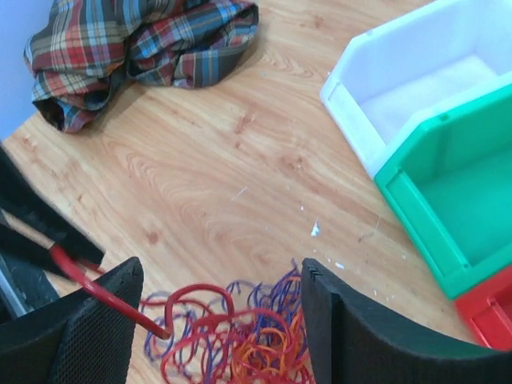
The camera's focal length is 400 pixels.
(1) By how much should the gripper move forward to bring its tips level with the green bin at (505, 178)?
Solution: Looks like 16.5 cm.
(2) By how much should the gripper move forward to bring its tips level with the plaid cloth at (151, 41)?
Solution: Looks like 42.1 cm.
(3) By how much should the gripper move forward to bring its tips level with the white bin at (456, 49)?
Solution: Looks like 31.2 cm.
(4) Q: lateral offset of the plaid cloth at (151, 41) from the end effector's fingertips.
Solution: Just about 10.8 cm to the left.
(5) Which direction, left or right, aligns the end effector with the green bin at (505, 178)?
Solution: Right, I think.
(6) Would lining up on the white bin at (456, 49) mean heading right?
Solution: yes
